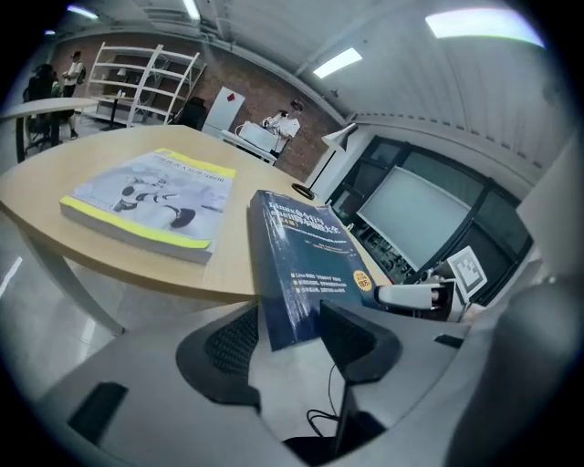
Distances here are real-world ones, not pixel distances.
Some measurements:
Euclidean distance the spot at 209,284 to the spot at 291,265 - 8.5 cm.
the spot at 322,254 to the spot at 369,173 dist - 336.2 cm.
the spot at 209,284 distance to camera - 11.5 cm.
